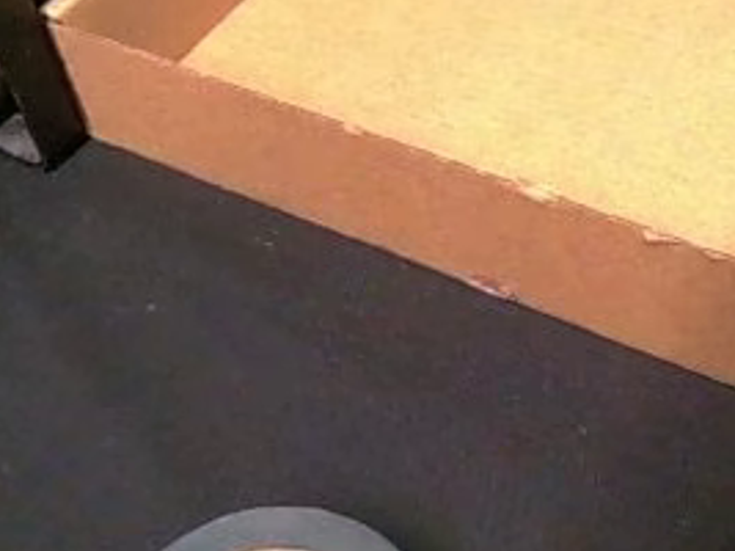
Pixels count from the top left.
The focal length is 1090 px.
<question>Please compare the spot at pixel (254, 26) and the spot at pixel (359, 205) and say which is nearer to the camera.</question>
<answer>The spot at pixel (359, 205) is closer to the camera.</answer>
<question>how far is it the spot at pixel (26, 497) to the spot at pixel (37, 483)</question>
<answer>approx 4mm</answer>
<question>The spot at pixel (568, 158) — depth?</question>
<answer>Roughly 266mm from the viewpoint.</answer>
